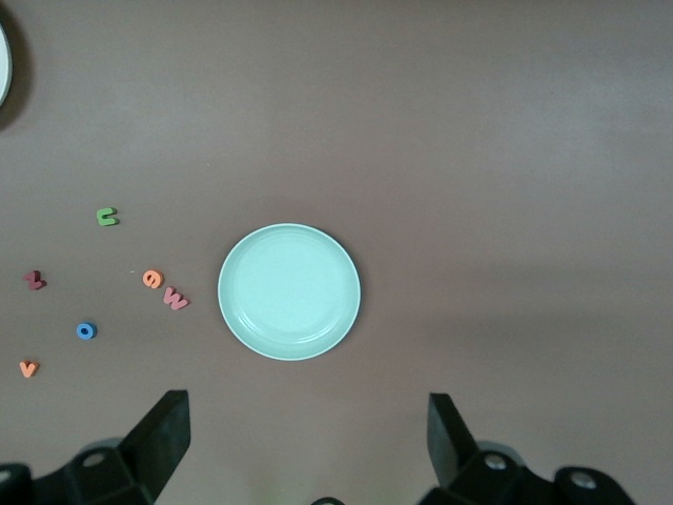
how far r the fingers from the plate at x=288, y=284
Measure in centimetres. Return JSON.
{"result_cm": 43}
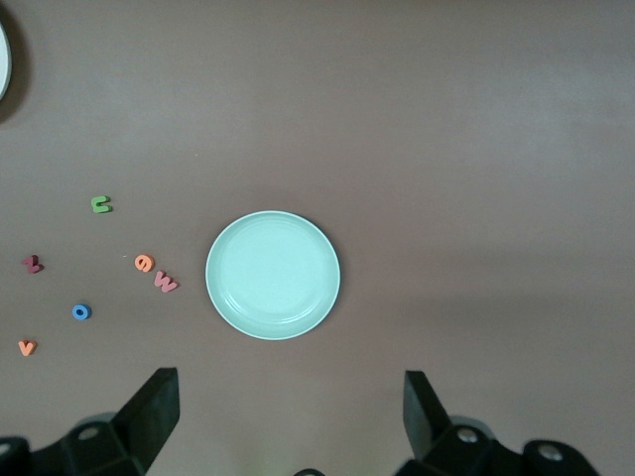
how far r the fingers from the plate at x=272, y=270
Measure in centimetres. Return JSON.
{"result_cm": 43}
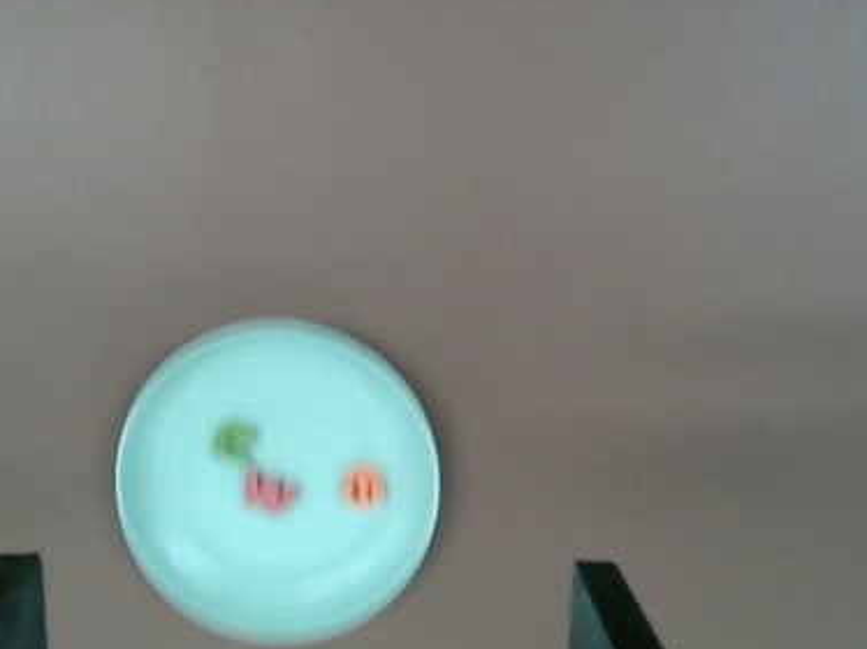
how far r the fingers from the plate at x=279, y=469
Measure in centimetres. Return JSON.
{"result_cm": 41}
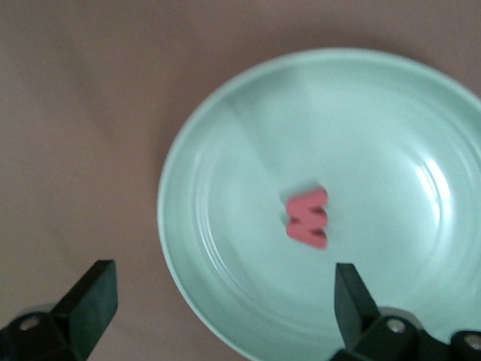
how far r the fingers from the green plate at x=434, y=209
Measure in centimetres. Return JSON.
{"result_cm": 12}
